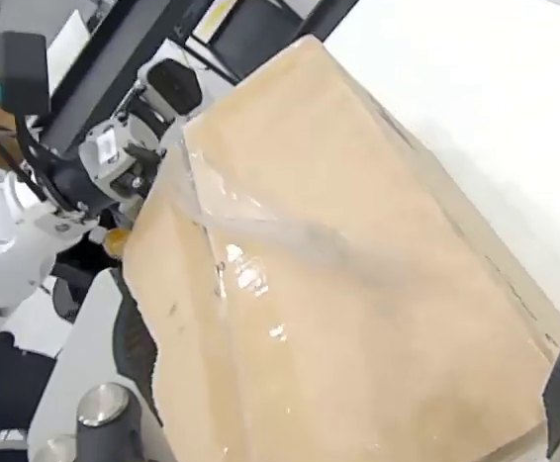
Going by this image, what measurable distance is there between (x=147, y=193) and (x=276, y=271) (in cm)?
20.4

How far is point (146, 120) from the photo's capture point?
1.560ft

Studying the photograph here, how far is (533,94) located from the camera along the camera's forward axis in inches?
14.78

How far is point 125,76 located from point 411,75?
0.445 metres

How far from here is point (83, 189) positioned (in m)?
0.453

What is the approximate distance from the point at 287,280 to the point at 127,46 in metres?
0.717

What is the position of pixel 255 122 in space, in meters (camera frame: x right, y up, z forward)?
(-0.020, 0.071, 0.354)

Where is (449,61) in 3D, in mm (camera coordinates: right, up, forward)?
(166, 165, 468)

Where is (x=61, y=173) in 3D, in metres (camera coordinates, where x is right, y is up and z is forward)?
(-0.187, 0.043, 0.454)

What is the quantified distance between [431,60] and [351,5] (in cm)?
69.2

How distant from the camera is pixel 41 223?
0.456 meters

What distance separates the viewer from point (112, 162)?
0.438 metres

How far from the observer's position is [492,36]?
43.8 centimetres

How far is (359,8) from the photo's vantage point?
636 millimetres

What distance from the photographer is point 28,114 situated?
0.397 m

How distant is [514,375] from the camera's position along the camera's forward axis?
17.6 cm
